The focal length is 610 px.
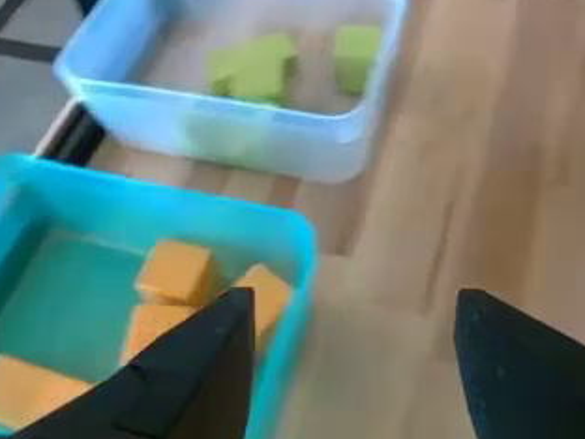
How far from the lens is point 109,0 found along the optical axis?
387 mm

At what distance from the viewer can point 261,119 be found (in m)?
0.321

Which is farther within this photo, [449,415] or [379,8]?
[379,8]

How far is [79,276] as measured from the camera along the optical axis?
0.350 m

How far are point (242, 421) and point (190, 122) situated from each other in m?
0.274

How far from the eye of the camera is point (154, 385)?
0.070 meters

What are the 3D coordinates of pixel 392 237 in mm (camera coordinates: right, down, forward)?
(56, 10, 336)

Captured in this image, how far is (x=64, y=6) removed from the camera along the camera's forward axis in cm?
205.4

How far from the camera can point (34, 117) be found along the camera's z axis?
1760 millimetres

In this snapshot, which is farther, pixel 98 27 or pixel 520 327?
pixel 98 27

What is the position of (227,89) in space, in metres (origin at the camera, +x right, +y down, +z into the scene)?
(-0.042, -0.086, 0.402)

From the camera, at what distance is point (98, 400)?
0.067 meters

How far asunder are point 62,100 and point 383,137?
63.35 inches

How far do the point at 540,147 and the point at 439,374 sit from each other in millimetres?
154

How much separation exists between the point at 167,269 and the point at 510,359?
24.2cm

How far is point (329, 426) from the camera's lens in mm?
285

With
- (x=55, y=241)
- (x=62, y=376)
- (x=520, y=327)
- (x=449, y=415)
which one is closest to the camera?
(x=520, y=327)

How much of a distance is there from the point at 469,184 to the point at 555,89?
0.309 ft

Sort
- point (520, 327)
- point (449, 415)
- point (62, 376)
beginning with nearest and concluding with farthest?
point (520, 327) → point (449, 415) → point (62, 376)

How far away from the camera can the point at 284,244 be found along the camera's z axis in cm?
29.5

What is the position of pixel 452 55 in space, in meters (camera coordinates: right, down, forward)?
(0.109, -0.111, 0.407)

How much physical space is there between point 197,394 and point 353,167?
0.955 feet

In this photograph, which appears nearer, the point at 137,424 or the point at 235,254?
the point at 137,424
